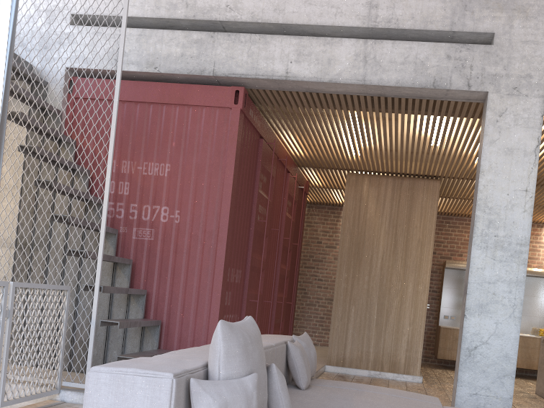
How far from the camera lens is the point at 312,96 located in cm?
710

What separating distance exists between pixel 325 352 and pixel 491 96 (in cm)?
728

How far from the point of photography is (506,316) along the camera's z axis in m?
5.75

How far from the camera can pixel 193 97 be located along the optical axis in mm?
6831

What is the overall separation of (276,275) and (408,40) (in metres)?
4.03

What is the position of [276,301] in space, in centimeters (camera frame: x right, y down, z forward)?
(6, 144, 928)

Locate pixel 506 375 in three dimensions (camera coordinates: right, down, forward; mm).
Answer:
(2202, 1589, 5664)

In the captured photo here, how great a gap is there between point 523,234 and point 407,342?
13.9 feet

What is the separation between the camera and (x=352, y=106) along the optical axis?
7172mm

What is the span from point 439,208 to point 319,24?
7252mm

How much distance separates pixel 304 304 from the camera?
14.0 meters

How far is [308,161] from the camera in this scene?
10048mm

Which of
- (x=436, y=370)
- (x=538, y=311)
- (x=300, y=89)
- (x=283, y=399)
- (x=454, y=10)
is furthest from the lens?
(x=538, y=311)

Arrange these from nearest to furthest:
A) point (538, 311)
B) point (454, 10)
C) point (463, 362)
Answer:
1. point (463, 362)
2. point (454, 10)
3. point (538, 311)

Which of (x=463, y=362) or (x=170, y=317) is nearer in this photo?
(x=463, y=362)

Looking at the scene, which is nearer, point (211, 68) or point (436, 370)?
point (211, 68)

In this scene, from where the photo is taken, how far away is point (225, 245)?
651 centimetres

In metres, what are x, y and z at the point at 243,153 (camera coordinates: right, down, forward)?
(-0.31, -0.54, 7.04)

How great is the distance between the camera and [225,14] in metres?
6.79

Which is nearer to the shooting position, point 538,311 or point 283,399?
point 283,399

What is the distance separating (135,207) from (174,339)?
4.75 ft

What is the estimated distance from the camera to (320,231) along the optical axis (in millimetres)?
14212

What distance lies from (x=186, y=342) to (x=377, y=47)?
3493 millimetres
